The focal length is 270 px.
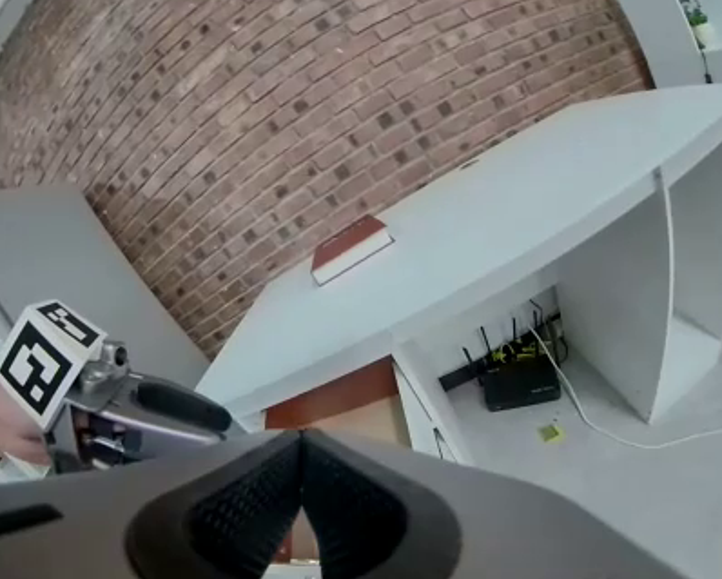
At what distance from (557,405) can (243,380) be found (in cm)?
93.7

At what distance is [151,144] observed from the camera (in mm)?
697

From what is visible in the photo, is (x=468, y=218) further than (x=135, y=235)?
No

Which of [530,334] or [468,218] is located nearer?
[468,218]

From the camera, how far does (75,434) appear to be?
0.370ft

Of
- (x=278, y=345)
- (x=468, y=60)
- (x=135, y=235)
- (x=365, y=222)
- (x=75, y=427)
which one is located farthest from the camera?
(x=135, y=235)

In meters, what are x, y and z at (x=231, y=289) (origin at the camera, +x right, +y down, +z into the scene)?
(-0.464, -0.002, 0.912)

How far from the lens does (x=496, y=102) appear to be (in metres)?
0.752

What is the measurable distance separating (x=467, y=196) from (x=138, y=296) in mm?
1016

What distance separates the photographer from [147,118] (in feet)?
2.174

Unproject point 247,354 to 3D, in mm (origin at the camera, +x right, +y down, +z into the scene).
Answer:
(-197, 116, 444)

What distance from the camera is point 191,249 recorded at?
2.776 feet

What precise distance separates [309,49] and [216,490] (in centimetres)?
97.9

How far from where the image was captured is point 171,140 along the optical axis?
0.704 meters

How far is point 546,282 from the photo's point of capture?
82.6 centimetres

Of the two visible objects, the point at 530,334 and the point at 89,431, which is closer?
the point at 89,431

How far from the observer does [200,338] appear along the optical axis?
3.193 feet

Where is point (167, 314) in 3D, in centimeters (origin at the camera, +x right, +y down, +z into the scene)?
(-70.6, 9.2, 85.0)

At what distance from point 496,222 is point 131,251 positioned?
1148 millimetres

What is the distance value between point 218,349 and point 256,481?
1.092 m

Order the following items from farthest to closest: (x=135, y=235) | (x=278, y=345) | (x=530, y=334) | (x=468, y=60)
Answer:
1. (x=530, y=334)
2. (x=135, y=235)
3. (x=468, y=60)
4. (x=278, y=345)

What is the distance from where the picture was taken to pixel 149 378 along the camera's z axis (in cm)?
21.4

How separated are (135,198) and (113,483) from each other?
1096 mm
